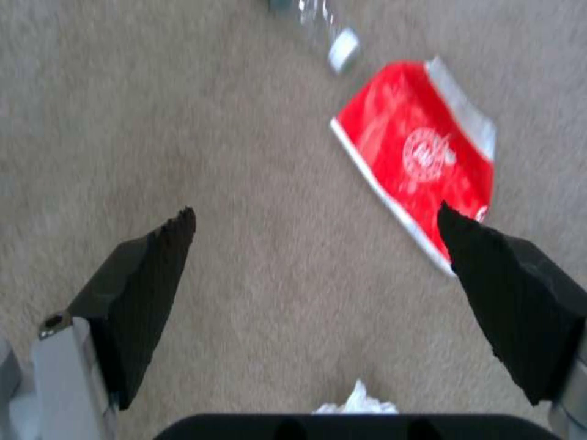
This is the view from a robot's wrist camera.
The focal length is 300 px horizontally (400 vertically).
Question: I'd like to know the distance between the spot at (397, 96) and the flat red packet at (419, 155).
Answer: It's about 4.8 cm.

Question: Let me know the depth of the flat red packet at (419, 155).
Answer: 28.8 cm, roughly.

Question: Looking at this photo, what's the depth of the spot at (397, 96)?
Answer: Looks like 29.1 cm.

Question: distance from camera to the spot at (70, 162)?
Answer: It's about 31.5 cm away.

